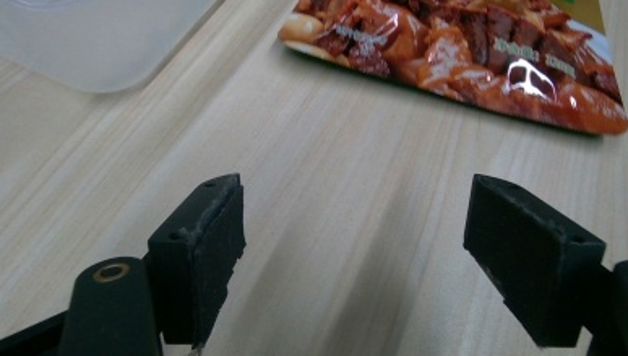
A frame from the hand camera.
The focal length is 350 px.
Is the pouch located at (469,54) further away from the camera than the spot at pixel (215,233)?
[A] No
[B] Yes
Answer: B
